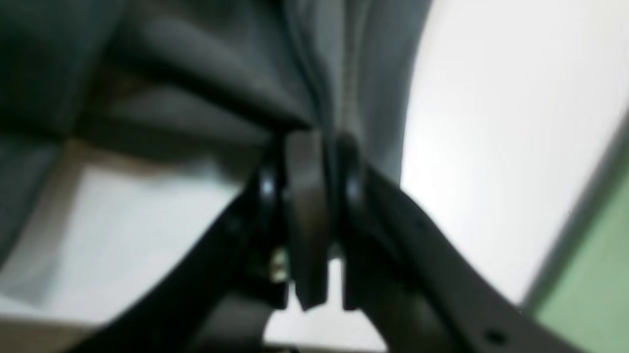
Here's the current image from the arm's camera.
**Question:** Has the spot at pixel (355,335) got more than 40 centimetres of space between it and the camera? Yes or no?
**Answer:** no

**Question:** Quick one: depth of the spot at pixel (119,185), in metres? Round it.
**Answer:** ~0.13 metres

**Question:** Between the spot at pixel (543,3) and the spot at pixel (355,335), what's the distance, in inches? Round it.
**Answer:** ~6 inches

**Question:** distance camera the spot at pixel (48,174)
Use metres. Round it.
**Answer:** ~0.11 metres

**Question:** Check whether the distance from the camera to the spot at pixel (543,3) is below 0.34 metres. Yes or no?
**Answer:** yes

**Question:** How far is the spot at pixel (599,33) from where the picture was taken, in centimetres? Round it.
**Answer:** ~18 centimetres

